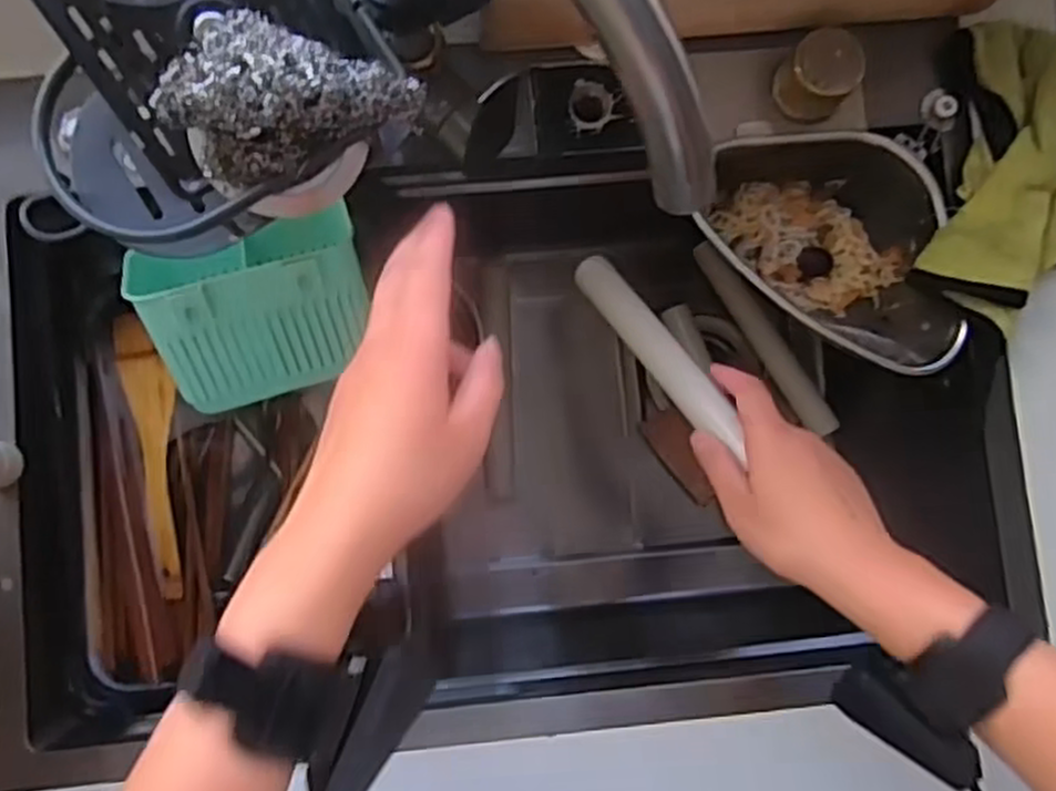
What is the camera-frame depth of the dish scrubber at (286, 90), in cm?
39.4
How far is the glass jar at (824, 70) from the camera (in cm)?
55.9
